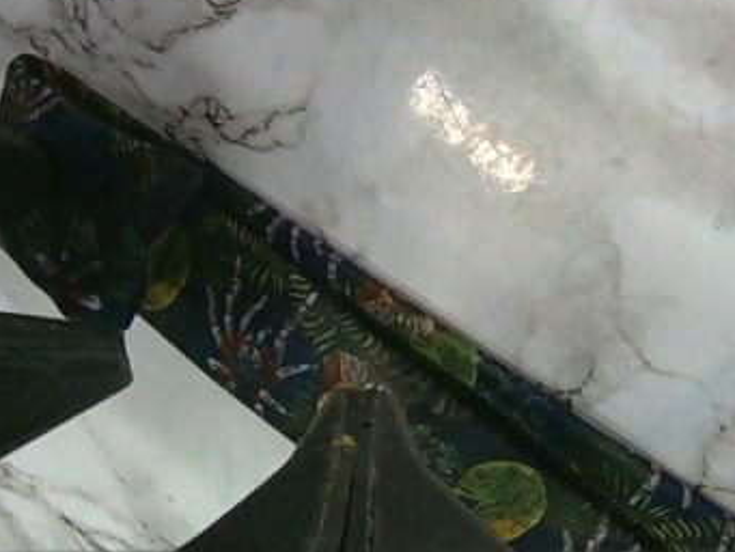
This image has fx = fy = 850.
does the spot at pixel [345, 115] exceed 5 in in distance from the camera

yes

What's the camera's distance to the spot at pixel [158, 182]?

It's about 6.9 in away.

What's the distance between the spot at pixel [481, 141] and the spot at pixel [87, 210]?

I'd say 3.2 in.

